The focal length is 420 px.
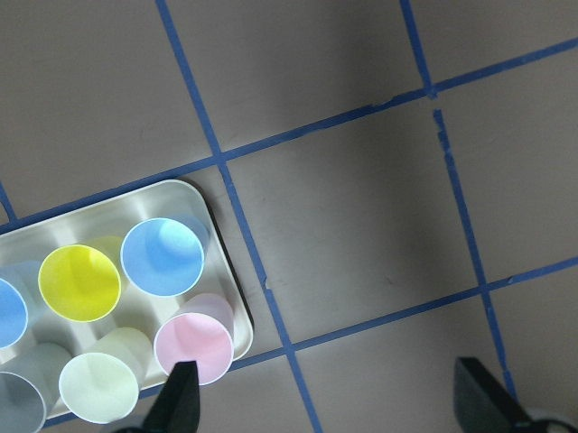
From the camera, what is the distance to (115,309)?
483mm

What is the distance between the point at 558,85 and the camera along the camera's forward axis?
0.453 m

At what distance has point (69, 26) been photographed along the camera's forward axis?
0.434 metres

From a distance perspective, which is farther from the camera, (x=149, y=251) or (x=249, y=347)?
(x=249, y=347)

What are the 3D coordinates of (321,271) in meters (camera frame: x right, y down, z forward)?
(0.035, 0.061, 0.485)

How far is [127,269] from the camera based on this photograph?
1.285 ft

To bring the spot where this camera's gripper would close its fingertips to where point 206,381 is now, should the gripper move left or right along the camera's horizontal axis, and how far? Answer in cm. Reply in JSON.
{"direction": "left", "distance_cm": 9.6}

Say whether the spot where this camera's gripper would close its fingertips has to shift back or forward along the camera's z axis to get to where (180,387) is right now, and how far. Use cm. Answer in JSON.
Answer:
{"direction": "back", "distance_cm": 3.4}

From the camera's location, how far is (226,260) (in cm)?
46.6

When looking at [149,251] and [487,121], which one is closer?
[149,251]

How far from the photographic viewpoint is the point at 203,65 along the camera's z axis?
44.3cm

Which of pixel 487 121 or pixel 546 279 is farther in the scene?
pixel 546 279

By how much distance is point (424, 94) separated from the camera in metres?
0.452

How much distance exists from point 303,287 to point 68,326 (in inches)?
10.93

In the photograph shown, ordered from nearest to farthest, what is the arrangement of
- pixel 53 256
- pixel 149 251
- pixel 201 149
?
1. pixel 53 256
2. pixel 149 251
3. pixel 201 149

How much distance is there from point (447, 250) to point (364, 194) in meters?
0.118

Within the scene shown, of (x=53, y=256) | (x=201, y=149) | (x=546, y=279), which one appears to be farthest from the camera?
(x=546, y=279)

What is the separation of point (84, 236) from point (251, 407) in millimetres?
283

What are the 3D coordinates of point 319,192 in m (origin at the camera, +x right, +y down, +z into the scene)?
(0.031, -0.029, 0.469)

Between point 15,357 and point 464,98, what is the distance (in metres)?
0.559

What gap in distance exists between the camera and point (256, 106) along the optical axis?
45.2 cm

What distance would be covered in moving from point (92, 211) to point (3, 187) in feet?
0.334

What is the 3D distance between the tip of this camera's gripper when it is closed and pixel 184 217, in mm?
304

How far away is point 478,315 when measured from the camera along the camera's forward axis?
19.59 inches

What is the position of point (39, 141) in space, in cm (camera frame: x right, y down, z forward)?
(-27.3, -8.4, 45.3)

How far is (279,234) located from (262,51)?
0.652 ft

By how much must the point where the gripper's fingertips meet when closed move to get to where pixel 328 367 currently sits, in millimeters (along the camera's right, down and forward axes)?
(32, 123, 345)
